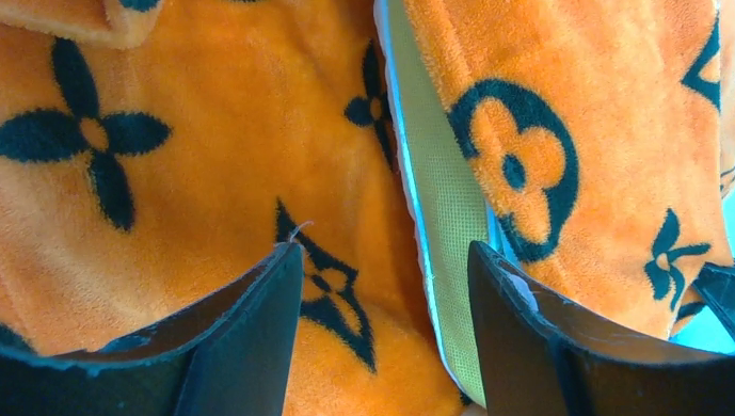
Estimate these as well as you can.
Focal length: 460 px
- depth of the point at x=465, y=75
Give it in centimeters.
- 13.6 cm
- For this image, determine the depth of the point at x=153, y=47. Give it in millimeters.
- 155 mm
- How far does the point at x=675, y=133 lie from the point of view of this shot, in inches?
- 6.8 in
